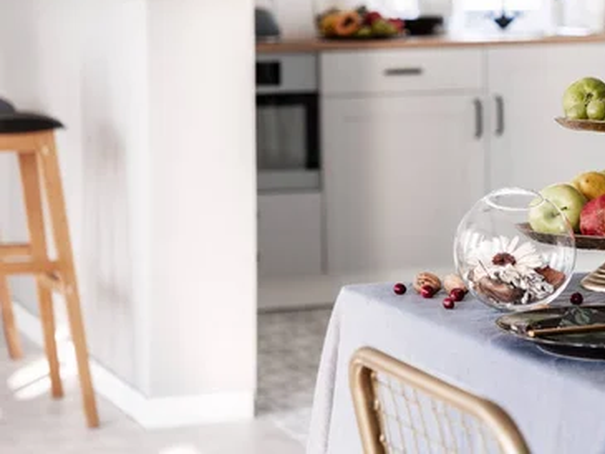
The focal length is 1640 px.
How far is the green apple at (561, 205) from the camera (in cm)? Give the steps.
Opposite edges: (529, 207), (583, 207)
Actual size ≈ 7.0 cm
Size in the image = 583 - 529 = 54 px
Distance = focal length × actual size / size in the image = 1640 × 7.0 / 54 = 212.6 cm
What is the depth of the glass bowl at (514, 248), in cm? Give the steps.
Opposite edges: (453, 248), (575, 248)
Actual size ≈ 14.7 cm
Size in the image = 575 - 453 = 122 px
Distance = focal length × actual size / size in the image = 1640 × 14.7 / 122 = 197.6 cm
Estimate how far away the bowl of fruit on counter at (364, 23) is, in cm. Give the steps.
Opposite edges: (315, 23), (402, 23)
Actual size ≈ 30.5 cm
Size in the image = 402 - 315 = 87 px
Distance = focal length × actual size / size in the image = 1640 × 30.5 / 87 = 574.9 cm
